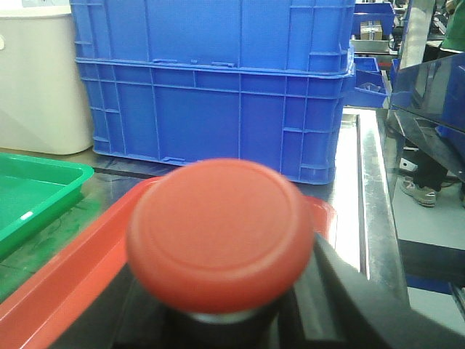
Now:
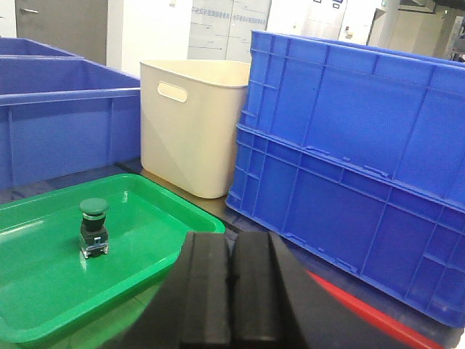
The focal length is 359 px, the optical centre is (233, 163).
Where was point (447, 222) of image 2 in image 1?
[293, 91]
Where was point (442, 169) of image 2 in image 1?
[276, 42]
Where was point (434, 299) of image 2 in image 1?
[302, 166]
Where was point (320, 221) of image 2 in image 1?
[190, 133]
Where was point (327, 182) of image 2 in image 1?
[184, 91]
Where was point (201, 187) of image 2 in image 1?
[62, 143]
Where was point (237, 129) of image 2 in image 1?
[77, 64]
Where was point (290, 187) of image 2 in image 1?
[152, 110]
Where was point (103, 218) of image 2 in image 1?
out of view
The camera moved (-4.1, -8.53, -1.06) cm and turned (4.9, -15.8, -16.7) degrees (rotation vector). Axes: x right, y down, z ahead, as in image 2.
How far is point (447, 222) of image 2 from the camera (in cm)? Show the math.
Match in image 1: (293, 91)
Lens distortion: small
With the camera's turn undone = (293, 91) rotated by (-4.9, 15.8, 16.7) degrees = (416, 154)
Shift in y = 154 - 222 = -68 px
Pixels from centre = 154 - 163 = -9 px
Depth = (focal length · move down - pixels from centre · move ahead) / shift = (359 · (-8.53) - (-9) · (-1.06)) / (-68) = (-3062.27 - 9.54) / (-68) = -3071.81 / (-68) = 45.2 cm
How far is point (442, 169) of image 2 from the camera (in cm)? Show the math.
Match in image 1: (276, 42)
Lens distortion: small
With the camera's turn undone = (276, 42) rotated by (-4.9, 15.8, 16.7) degrees = (411, 99)
Shift in y = 99 - 169 = -70 px
Pixels from centre = 99 - 163 = -64 px
Depth = (focal length · move down - pixels from centre · move ahead) / shift = (359 · (-8.53) - (-64) · (-1.06)) / (-70) = (-3062.27 - 67.84) / (-70) = -3130.11 / (-70) = 44.7 cm
